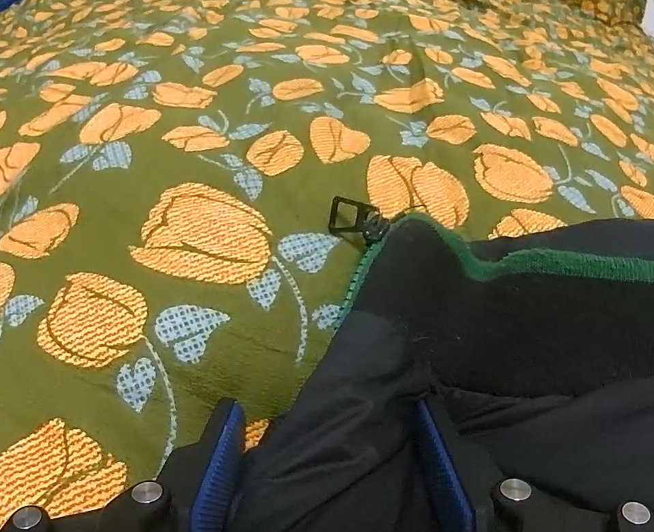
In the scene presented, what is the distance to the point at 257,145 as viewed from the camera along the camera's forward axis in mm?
186

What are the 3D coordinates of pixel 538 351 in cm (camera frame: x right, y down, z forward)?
(5.8, 2.2, 10.4)

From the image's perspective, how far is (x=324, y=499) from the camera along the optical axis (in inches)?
3.58

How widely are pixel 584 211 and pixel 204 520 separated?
0.211 meters

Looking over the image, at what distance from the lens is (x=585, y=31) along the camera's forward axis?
2.347 ft

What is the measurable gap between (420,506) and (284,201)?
11.5cm

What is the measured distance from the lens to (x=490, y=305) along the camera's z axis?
110mm

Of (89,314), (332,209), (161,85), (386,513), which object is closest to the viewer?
(386,513)

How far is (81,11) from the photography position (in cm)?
51.5

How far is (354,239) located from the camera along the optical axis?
15.2 cm

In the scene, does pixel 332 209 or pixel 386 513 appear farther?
pixel 332 209

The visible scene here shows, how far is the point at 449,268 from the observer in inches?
4.57

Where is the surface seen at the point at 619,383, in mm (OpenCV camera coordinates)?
(81, 30, 93)

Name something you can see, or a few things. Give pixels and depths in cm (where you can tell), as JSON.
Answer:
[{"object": "black padded jacket", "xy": [635, 399]}, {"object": "green-edged collar", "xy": [601, 261]}, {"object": "green bedspread", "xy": [190, 124], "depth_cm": 19.1}]

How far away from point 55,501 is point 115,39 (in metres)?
0.414

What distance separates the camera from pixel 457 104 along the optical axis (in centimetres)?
25.4

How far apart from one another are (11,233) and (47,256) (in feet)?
0.107

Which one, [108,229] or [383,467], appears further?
[108,229]
